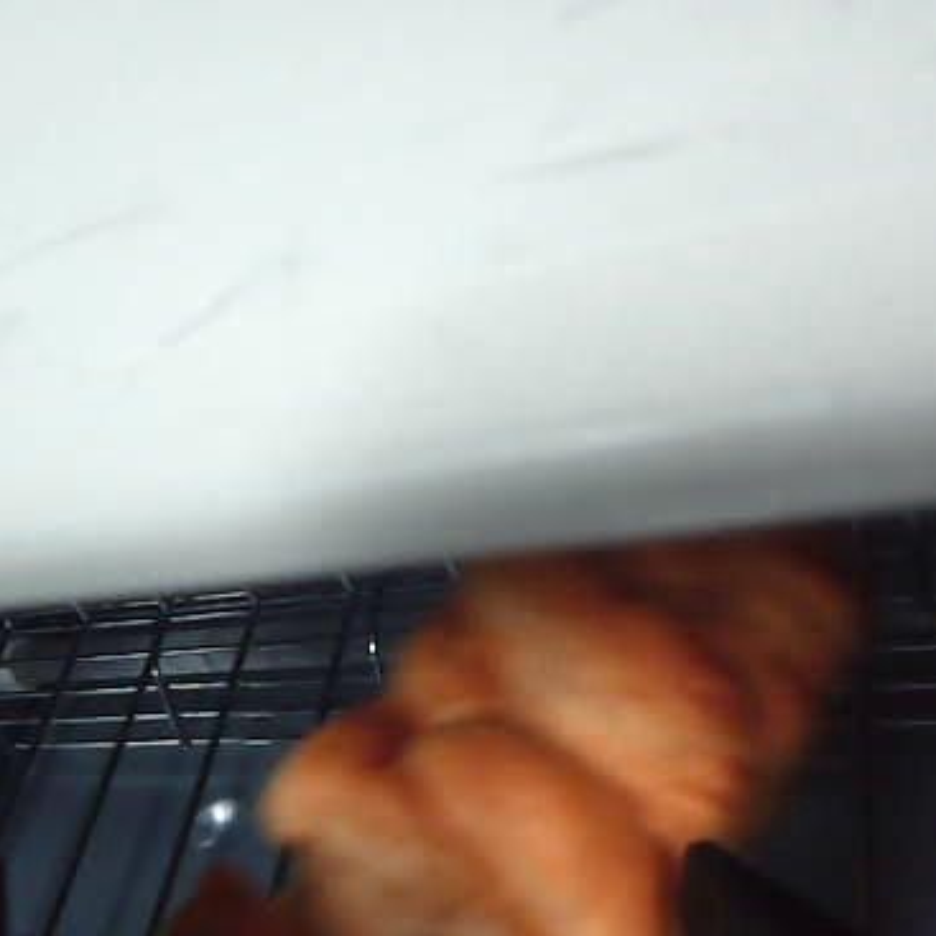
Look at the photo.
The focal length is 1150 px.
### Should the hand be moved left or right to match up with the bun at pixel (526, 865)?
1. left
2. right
2.

